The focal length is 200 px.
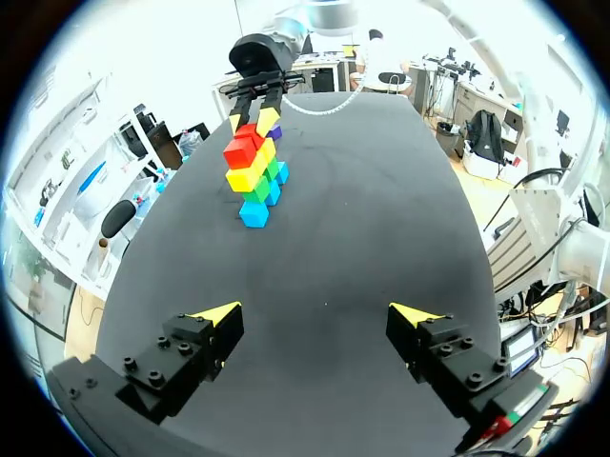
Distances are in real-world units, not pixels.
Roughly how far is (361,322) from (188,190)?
0.430 m

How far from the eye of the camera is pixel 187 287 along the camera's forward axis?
0.245 metres

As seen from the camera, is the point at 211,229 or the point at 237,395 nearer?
the point at 237,395

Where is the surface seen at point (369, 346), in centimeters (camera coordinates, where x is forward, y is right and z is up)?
(18.3, 5.8, -12.0)

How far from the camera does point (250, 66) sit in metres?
0.217

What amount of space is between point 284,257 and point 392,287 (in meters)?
0.140

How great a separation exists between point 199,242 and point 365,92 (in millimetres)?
776

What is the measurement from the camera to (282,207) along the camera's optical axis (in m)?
0.312

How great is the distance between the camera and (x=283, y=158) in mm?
396

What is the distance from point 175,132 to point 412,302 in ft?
8.561

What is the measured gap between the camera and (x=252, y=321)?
212 mm

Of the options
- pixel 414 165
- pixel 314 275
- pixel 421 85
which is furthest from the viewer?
pixel 421 85

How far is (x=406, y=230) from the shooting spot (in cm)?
26.1

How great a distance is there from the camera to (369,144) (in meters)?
0.397

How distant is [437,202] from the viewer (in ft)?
0.932

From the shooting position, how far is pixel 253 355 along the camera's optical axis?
18.8cm

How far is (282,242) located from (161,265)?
0.226 meters

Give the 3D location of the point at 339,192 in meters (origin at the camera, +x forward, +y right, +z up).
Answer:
(0.316, 0.041, 0.065)

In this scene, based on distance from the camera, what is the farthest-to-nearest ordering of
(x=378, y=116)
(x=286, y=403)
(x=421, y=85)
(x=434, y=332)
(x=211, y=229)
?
(x=421, y=85) > (x=378, y=116) > (x=211, y=229) > (x=286, y=403) > (x=434, y=332)

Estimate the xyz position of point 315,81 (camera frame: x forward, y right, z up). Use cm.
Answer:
(194.1, 2.3, 185.1)

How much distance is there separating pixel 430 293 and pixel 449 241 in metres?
0.089

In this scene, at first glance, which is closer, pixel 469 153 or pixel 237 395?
pixel 237 395

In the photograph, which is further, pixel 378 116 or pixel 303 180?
pixel 378 116
